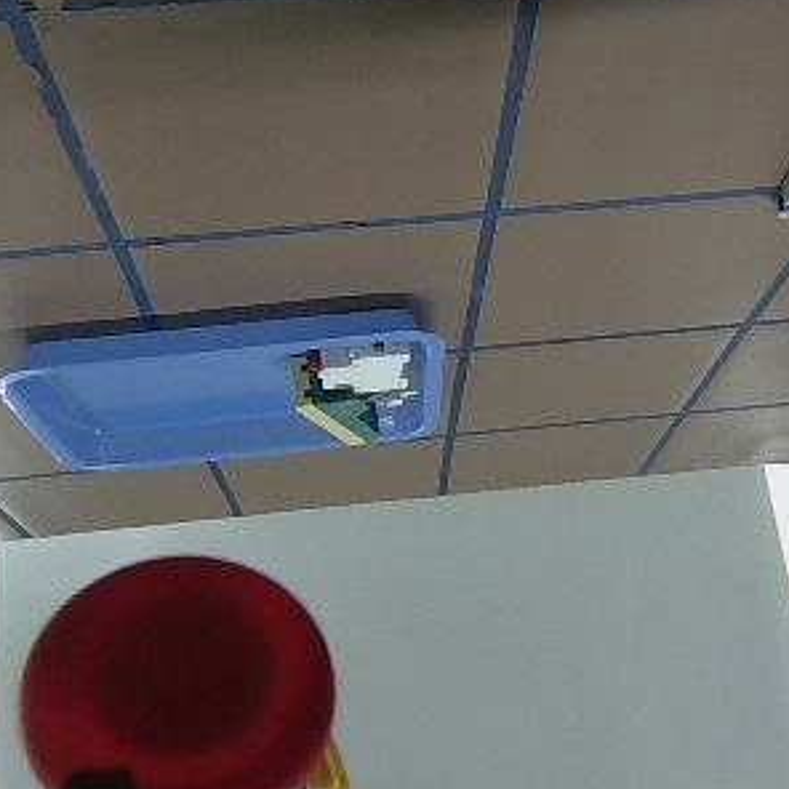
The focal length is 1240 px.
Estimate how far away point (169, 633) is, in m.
0.168
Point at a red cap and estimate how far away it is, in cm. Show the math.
Position in the image: (179, 675)
Edge pixels: (48, 625), (313, 769)
Apparent span = sqrt((313 - 48)^2 + (769 - 625)^2) = 302 px
Actual span: about 4.1 cm
Distance from the camera = focal length * actual span / apparent span = 1240 * 4.1 / 302 = 16.8 cm
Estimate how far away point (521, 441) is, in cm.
129.2
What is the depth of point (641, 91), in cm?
68.9
